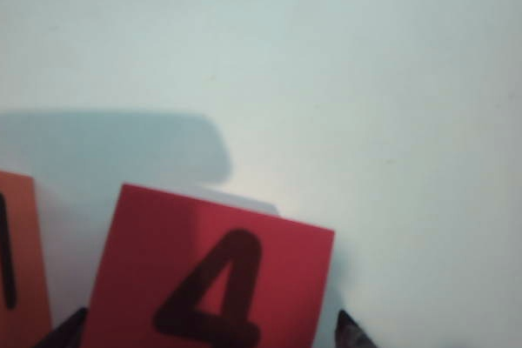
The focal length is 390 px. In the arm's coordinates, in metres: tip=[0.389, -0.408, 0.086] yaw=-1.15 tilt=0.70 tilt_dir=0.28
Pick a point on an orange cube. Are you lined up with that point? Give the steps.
Orange cube: at (0, 252)
Going straight down, the gripper lands at: (212, 324)
Gap right in the picture ≈ -0.056 m
Gap up in the picture ≈ 0.015 m
Picture right, in the arm's axes = (cos(yaw), sin(yaw)) = (cos(-1.15), sin(-1.15)) = (0.408, -0.913)
Picture up, in the arm's axes = (-sin(yaw), cos(yaw)) = (0.913, 0.408)
Move = gap right * picture right + gap up * picture up = -0.056 * (0.408, -0.913) + 0.015 * (0.913, 0.408) = (-0.009, 0.057) m
Goal = tip + move = (0.389, -0.408) + (-0.009, 0.057) = (0.380, -0.351) m
Distance to move = sqrt((-0.009)^2 + 0.057^2) = 0.058 m
Lined up (within 0.02 m)? 0.058 >= 0.02, so no
